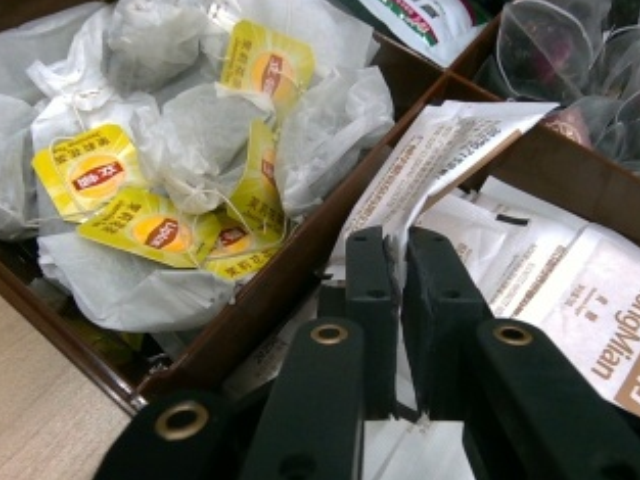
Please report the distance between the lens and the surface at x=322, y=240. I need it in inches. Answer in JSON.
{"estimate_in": 5.0}
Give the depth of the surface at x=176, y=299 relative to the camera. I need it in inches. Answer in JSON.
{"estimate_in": 4.1}
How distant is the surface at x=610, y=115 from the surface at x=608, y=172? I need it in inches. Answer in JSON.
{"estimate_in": 1.3}
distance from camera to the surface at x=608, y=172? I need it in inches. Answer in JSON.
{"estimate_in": 5.0}
